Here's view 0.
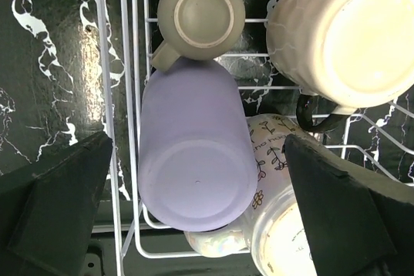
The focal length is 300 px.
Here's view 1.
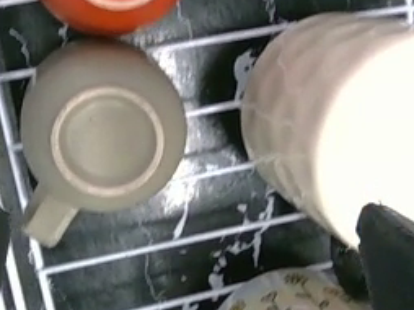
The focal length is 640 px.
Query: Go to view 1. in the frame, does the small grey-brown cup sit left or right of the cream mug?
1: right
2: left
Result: 2
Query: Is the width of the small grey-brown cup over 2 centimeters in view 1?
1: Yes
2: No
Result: 1
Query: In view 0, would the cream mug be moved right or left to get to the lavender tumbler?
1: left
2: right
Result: 1
